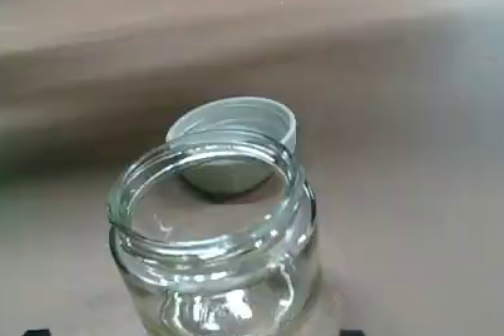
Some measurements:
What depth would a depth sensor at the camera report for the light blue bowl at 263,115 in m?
0.332 m

